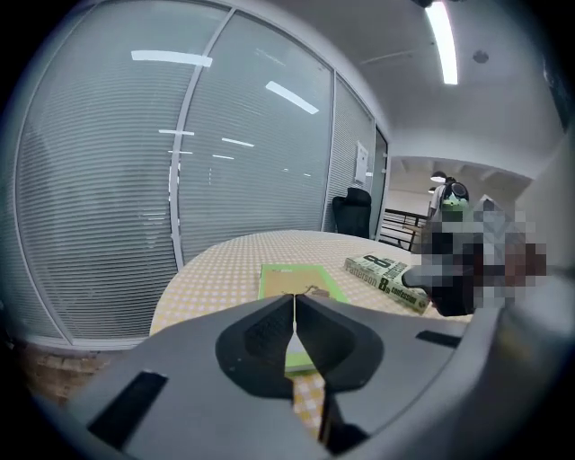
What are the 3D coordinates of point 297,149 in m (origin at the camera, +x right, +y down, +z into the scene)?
(0.055, -0.563, 0.873)

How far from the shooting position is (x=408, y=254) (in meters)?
0.559

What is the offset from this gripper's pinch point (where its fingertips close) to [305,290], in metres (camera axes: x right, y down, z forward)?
(0.023, 0.066, 0.138)

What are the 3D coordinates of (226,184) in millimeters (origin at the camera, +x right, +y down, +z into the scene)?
(-329, -234, 651)

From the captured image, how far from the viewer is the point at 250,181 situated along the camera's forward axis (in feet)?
2.387

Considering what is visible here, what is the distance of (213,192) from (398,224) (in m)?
3.375

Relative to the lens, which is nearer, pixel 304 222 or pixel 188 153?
pixel 188 153

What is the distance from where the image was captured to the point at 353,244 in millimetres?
658

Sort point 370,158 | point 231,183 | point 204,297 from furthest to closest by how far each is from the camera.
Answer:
point 370,158 > point 231,183 > point 204,297

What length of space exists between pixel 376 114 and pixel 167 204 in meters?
2.802

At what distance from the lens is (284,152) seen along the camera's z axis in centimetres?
81.6

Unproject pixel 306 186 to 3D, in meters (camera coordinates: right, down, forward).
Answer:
(0.130, -0.331, 1.012)

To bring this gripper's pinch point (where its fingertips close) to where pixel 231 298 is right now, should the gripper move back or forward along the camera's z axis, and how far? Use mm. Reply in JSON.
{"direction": "forward", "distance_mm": 130}

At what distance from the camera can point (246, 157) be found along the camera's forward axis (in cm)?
67.8

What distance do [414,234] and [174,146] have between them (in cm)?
346.7

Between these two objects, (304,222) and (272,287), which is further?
(304,222)

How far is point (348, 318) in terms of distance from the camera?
62mm

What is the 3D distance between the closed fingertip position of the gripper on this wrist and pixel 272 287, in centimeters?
15.3

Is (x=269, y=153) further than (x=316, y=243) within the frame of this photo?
Yes

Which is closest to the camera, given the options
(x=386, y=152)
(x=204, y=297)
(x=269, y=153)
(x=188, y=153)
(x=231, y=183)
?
(x=204, y=297)

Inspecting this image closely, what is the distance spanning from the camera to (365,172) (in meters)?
1.584

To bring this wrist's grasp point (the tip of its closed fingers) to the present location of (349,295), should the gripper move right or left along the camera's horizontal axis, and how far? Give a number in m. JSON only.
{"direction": "right", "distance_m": 0.131}

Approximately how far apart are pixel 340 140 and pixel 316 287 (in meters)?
1.396

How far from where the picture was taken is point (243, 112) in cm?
58.6

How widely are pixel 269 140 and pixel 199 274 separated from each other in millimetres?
795

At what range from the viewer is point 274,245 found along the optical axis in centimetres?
55.7

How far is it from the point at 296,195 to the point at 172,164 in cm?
76.2
